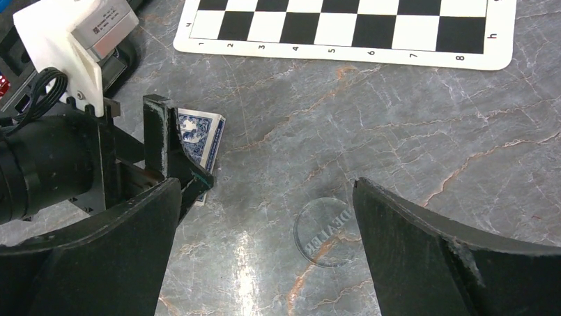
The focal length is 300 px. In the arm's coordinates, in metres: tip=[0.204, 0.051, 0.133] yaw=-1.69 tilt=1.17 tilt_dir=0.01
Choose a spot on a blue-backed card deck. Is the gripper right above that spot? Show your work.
Blue-backed card deck: at (202, 124)
Going straight down, the gripper lands at: (307, 203)
Offset right in the image ~ -0.098 m
Offset up in the image ~ 0.078 m
Image right, in the arm's axes = (cos(yaw), sin(yaw)) = (cos(-1.69), sin(-1.69)) = (-0.119, -0.993)
Image up, in the arm's axes = (-sin(yaw), cos(yaw)) = (0.993, -0.119)
Move = offset right * image right + offset up * image up = -0.098 * (-0.119, -0.993) + 0.078 * (0.993, -0.119) = (0.089, 0.088) m
New position = tip + move = (0.204, 0.051) + (0.089, 0.088) = (0.293, 0.139) m
Length of the move = sqrt(0.089**2 + 0.088**2) = 0.125 m
Lined up (within 0.02 m)? 0.125 >= 0.02, so no
